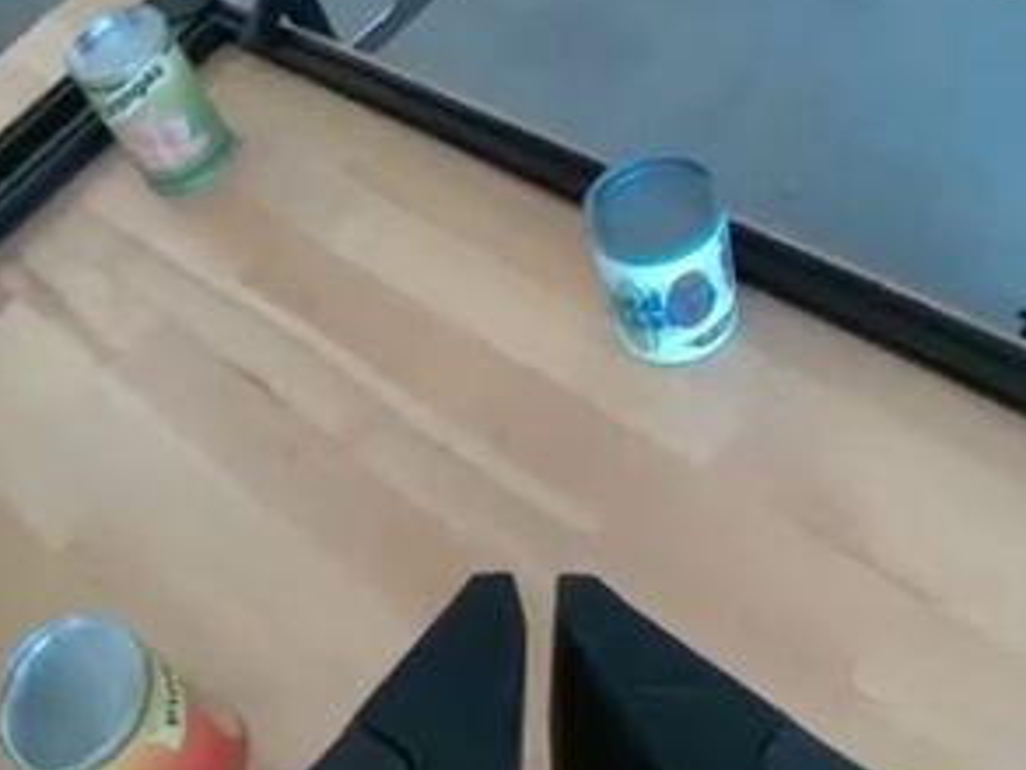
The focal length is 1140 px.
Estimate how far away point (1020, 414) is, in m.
0.497
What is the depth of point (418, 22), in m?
2.195
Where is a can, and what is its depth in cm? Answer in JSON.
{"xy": [131, 68], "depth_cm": 68.9}
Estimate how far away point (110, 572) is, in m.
0.602
